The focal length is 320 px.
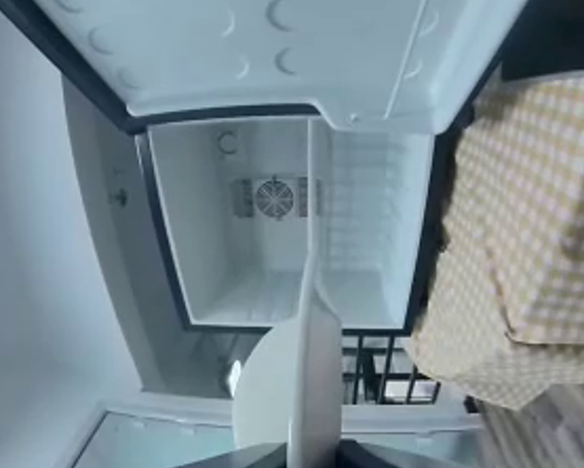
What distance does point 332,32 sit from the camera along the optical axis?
0.286m

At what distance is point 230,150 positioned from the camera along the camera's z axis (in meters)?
0.679

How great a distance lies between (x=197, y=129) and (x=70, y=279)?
1.651 meters

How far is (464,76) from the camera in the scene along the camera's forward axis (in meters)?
0.259

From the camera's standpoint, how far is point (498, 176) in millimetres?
328

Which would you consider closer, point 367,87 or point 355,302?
point 367,87

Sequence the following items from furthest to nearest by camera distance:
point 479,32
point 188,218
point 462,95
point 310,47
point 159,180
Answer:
point 188,218 → point 159,180 → point 310,47 → point 462,95 → point 479,32

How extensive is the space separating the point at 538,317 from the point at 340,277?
489 mm

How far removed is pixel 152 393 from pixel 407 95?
234.5cm

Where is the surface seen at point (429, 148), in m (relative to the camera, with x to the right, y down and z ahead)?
(0.194, -0.128, 0.439)

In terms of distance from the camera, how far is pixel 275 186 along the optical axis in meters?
0.695

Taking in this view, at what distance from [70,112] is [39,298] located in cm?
124.1

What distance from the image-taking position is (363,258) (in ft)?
2.438

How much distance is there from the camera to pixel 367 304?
626 millimetres

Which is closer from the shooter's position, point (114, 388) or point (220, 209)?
point (220, 209)

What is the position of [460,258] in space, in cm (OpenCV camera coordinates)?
(24.2, 2.9, 42.3)

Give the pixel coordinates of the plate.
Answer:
(308,384)

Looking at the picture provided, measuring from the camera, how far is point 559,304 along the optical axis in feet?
0.790
